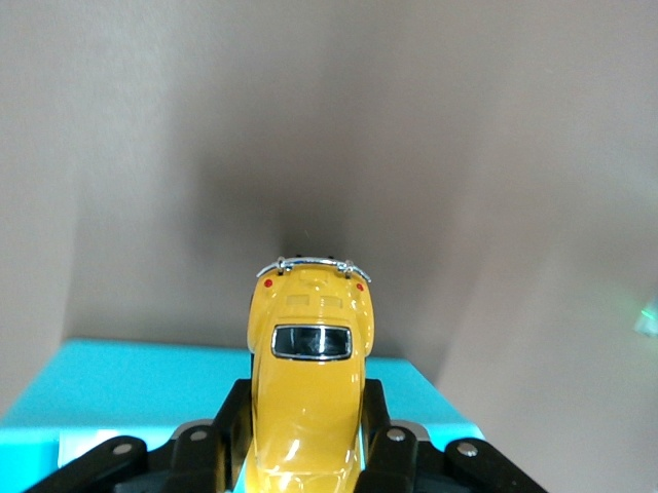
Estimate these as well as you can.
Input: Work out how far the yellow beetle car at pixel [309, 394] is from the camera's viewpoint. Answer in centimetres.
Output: 13.7 cm.
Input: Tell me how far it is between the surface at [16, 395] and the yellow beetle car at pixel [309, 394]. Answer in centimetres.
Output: 28.1 cm.
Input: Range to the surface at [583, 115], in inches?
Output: 14.1 in.
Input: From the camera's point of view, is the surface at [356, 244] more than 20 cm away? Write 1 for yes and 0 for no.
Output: 1
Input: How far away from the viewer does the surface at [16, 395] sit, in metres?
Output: 0.293 m.
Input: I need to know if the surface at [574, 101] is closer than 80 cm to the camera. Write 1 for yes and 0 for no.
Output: 1
